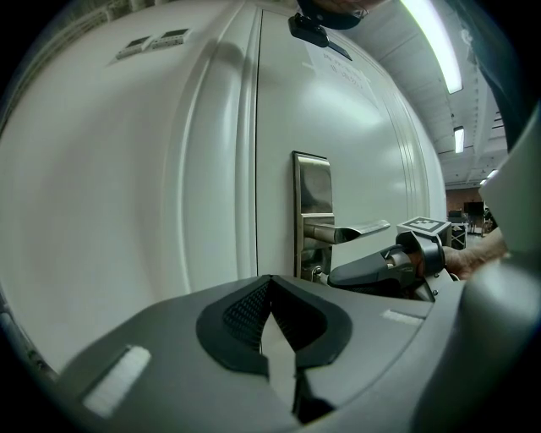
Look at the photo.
**Question:** So how far away from us is the surface at x=222, y=184 in this picture? Report lengths in millimeters.
**Answer:** about 146 mm

**Question:** Does the camera see the surface at x=347, y=216 at a greater distance than the lock plate at pixel x=313, y=203?
**Answer:** yes

**Question:** If I'm looking through this camera, how far away is the surface at x=290, y=212? Report lengths in millimeters.
**Answer:** about 187 mm

**Question:** Give the depth of the surface at x=158, y=224 relative to the camera. Report lengths in millimeters.
**Answer:** about 119 mm

